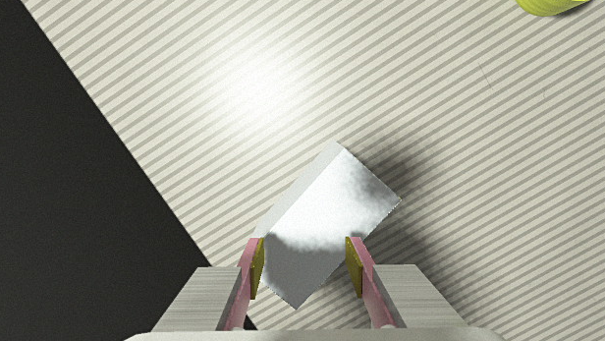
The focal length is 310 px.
[INFO] the box at column 319, row 222 distance from lens: 0.184 m
[INFO] distance from camera to the spot at column 351, row 177: 0.179 m
[INFO] farther target (the spot at column 304, row 207, the spot at column 428, row 122): the spot at column 428, row 122
